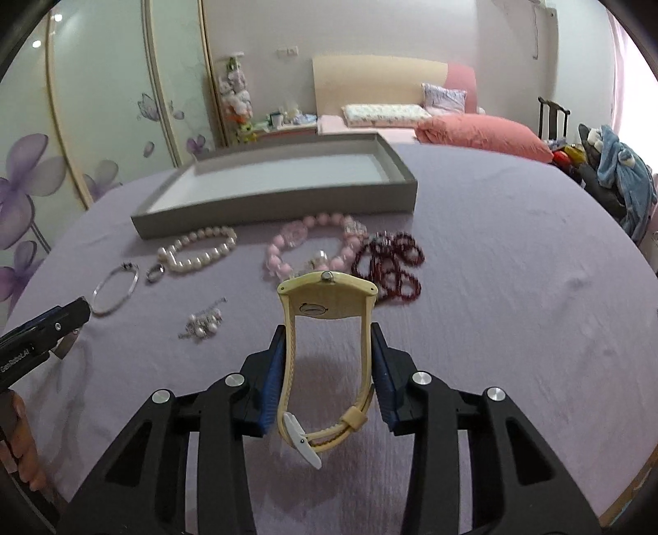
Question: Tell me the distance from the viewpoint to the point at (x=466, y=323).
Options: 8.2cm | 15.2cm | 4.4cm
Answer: 15.2cm

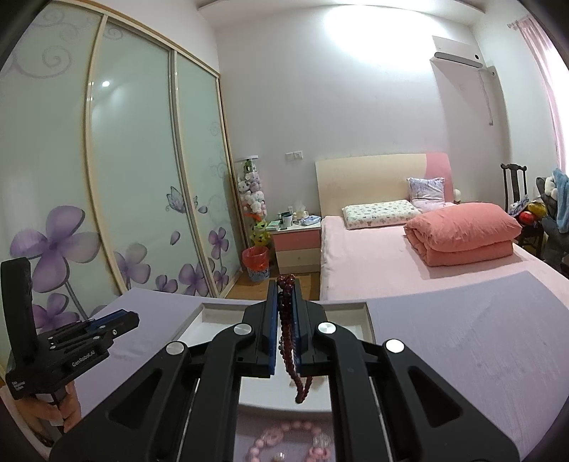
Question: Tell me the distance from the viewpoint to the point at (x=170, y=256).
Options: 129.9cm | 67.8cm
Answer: 129.9cm

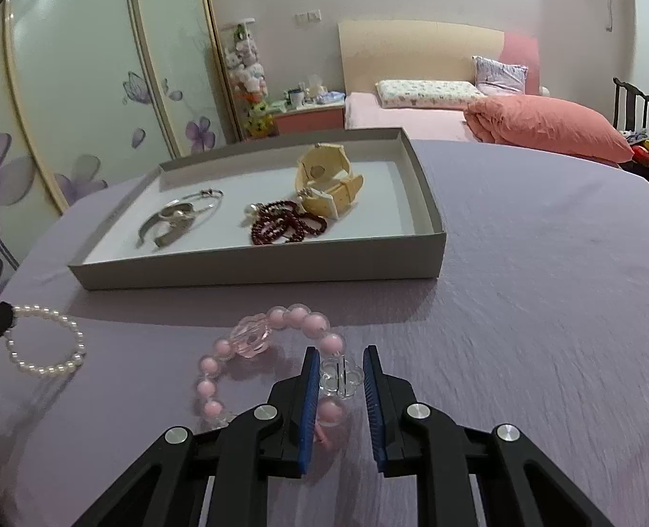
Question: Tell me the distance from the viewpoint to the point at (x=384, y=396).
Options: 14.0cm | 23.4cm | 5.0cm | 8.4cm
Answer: 8.4cm

